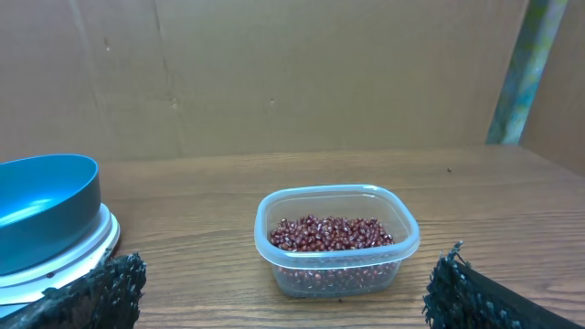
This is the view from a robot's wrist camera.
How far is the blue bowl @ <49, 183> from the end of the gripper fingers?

427 mm

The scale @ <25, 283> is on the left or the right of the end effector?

Left

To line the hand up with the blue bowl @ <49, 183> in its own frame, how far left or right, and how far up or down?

316 mm left; 112 mm down

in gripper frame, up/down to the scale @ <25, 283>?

159 mm down

